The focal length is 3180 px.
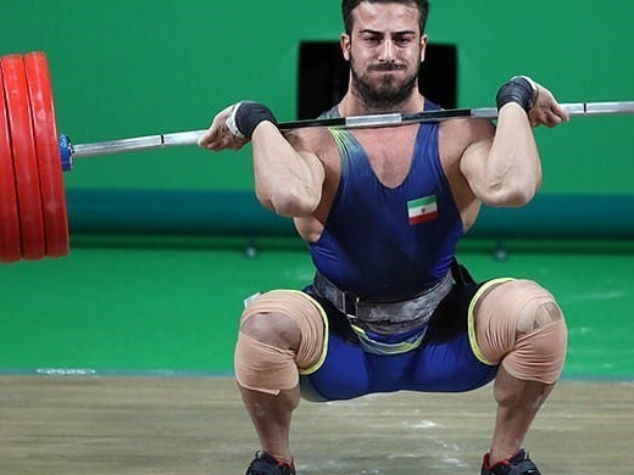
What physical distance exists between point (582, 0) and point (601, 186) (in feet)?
3.10

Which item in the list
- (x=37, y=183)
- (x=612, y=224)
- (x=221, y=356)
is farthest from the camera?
(x=612, y=224)

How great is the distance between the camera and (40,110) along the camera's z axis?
7.35 metres

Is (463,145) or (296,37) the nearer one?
(463,145)

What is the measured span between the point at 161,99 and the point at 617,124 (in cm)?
224

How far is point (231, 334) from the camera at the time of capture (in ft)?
40.0

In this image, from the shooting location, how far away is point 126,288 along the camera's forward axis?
45.5ft

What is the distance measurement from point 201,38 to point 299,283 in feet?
7.43

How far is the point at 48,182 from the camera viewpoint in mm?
7344

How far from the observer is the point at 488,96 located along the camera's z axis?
1541 centimetres

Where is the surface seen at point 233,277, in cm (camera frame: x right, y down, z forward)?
(-37, 18, 1424)

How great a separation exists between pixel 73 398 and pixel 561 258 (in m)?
5.89

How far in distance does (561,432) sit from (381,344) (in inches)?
53.1

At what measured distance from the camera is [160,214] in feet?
49.0

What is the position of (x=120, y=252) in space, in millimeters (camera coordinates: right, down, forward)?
(-949, 73, 15335)

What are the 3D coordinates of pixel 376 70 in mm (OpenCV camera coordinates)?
(139, -395, 7489)

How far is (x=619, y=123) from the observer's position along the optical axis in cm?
1559

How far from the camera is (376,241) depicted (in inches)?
297

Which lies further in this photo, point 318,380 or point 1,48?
point 1,48

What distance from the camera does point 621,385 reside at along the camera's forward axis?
9757 millimetres

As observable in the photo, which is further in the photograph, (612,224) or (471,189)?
(612,224)

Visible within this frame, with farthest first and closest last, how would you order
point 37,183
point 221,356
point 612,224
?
point 612,224, point 221,356, point 37,183

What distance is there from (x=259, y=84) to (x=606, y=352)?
4504 millimetres
